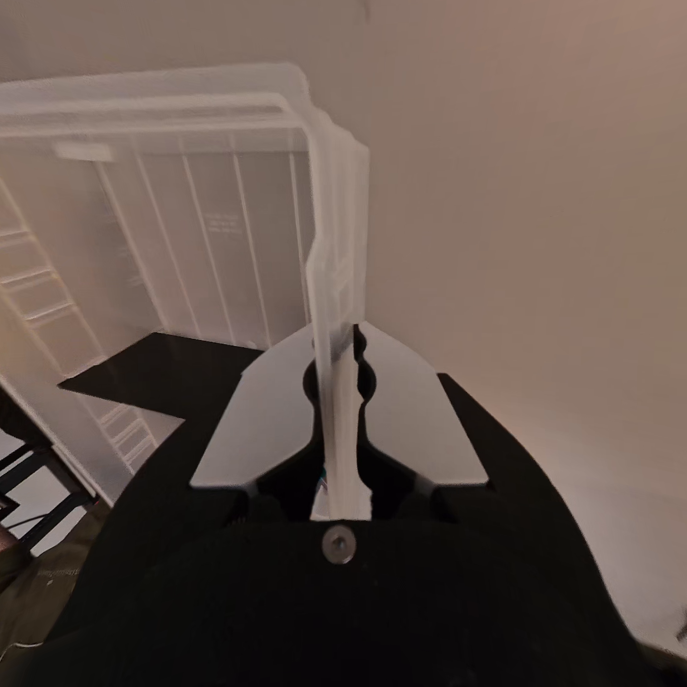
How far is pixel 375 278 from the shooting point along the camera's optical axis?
0.17 metres

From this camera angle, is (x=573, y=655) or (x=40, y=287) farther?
(x=40, y=287)

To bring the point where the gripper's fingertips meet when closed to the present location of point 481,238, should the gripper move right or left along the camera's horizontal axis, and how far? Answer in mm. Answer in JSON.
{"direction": "right", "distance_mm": 71}

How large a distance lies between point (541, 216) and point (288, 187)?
128 millimetres

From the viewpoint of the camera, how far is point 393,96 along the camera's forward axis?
126 millimetres

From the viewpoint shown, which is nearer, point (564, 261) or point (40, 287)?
point (564, 261)

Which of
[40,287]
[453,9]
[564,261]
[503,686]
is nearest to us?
[503,686]

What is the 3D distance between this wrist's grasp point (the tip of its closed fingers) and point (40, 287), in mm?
205

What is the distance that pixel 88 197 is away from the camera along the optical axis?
195mm

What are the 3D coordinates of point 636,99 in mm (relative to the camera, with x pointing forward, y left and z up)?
(106, -108, 90)

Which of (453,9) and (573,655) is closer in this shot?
(573,655)

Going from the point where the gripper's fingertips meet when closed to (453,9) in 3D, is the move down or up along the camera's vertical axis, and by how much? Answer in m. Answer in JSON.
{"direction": "up", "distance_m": 0.118}

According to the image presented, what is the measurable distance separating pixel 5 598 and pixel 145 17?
696 mm

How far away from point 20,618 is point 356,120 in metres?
0.71

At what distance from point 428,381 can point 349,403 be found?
7.2 centimetres

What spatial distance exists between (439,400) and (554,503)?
1.34 inches

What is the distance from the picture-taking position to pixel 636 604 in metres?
0.27

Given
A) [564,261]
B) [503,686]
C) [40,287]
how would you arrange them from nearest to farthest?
[503,686], [564,261], [40,287]

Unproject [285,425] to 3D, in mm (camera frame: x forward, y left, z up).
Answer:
(78, 16, -22)

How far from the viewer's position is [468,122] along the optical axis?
124 mm

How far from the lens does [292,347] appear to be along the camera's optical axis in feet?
0.36

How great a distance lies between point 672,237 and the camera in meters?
0.12

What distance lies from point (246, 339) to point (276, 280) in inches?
2.55

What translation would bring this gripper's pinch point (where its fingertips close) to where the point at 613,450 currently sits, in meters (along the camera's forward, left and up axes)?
(0.042, -0.177, -0.076)

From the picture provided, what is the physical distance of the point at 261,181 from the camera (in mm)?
164

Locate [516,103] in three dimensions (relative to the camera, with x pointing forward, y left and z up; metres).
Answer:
(0.116, -0.070, 0.097)

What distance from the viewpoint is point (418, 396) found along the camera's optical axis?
0.286ft
